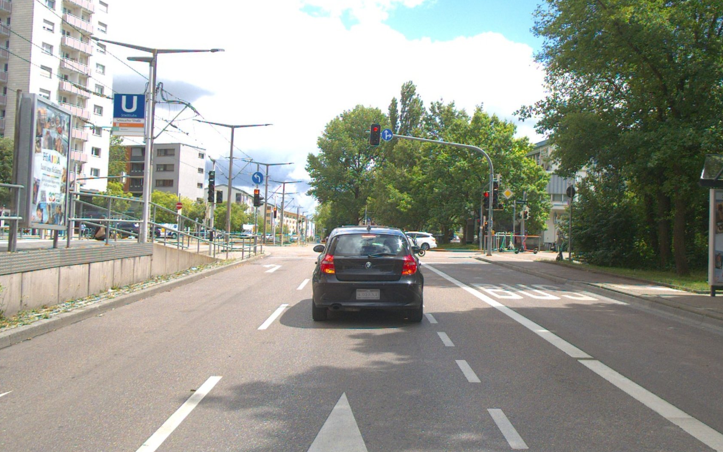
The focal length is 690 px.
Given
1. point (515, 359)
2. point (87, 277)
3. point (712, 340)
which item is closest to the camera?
point (515, 359)

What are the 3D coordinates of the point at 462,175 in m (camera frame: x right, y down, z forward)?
(10.12, -4.77, 68.66)

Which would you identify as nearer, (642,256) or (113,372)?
(113,372)

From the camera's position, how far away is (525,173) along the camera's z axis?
214ft

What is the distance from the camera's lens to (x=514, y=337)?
9292mm

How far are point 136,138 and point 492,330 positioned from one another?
9689 millimetres

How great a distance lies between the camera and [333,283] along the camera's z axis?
1019 centimetres

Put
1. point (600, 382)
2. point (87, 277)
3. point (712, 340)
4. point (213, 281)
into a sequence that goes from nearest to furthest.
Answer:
point (600, 382) < point (712, 340) < point (87, 277) < point (213, 281)

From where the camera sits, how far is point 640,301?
543 inches

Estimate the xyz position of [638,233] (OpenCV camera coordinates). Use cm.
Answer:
(1203, 30, 2959)

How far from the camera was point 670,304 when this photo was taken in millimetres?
12554

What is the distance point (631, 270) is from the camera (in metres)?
22.4

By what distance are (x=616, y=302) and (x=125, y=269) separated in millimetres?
9896

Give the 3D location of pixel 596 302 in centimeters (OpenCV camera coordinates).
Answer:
(473, 147, 1379)

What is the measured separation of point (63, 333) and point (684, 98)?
18253mm

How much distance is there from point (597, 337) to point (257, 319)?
502cm

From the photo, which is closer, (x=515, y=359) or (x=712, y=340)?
(x=515, y=359)

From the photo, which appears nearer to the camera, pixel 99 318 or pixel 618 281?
pixel 99 318

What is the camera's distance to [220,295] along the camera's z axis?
1437 centimetres

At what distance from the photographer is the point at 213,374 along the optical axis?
695 cm

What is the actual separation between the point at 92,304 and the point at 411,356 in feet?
19.9

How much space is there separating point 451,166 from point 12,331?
66331mm

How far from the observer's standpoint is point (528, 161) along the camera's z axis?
66.7m
